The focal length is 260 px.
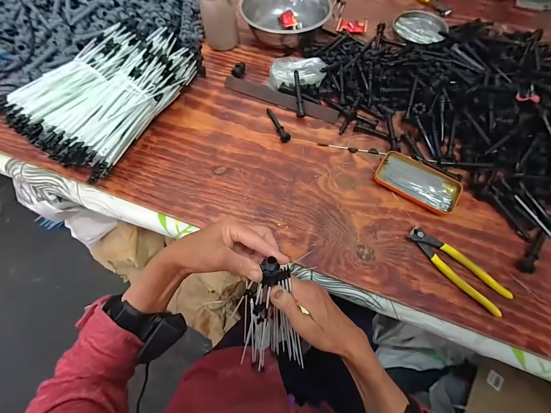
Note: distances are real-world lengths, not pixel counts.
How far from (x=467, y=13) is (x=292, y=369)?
1.12 meters

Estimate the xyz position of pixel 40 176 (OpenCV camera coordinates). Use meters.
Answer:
(-0.486, -0.062, 0.539)

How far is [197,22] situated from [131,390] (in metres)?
1.36

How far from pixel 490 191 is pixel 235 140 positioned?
0.50 meters

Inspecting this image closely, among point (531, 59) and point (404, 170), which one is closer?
point (404, 170)

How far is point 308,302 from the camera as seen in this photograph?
331mm

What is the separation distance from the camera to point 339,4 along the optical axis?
0.76m

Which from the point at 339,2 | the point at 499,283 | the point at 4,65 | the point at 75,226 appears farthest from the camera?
the point at 75,226

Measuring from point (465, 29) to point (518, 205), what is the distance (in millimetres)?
519

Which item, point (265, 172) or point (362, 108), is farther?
point (362, 108)

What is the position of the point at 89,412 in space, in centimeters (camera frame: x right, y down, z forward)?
(-18.8, 20.7, 26.2)

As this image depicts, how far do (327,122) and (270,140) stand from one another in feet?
0.43

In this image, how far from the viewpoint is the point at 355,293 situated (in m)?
0.43

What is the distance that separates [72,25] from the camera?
0.62m

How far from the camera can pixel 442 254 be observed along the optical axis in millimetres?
435

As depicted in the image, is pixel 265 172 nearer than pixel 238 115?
Yes

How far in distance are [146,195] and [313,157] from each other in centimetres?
33.1

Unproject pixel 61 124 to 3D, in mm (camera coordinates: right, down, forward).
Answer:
(-355, -137, 431)

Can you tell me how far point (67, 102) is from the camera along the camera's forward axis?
18.64 inches

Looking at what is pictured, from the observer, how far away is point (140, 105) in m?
0.48

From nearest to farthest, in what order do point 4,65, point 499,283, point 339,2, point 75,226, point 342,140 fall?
point 499,283 → point 342,140 → point 4,65 → point 339,2 → point 75,226

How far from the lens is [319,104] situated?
1.895ft

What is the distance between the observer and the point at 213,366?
0.52 meters
